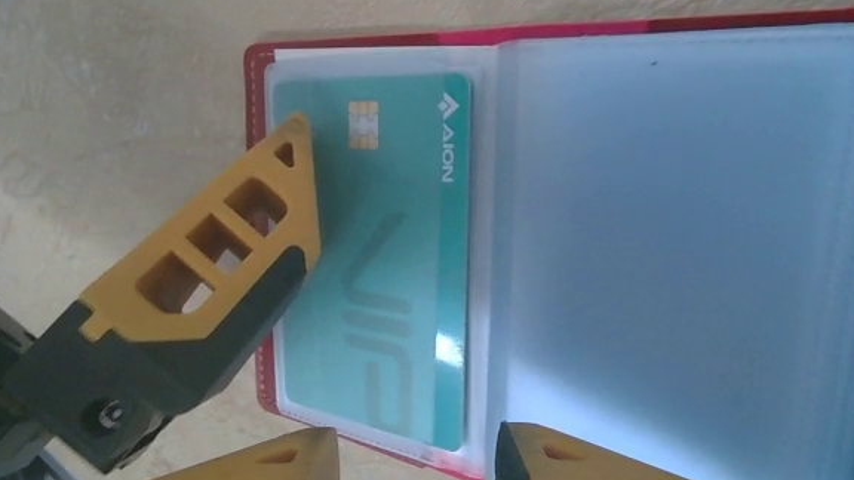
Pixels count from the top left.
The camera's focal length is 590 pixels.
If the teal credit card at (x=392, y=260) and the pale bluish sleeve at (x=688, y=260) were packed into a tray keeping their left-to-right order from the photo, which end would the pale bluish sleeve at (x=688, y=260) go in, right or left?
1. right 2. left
1. right
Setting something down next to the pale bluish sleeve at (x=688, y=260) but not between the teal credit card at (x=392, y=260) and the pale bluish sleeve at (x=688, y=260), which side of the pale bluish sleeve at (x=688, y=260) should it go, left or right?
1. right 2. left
1. right
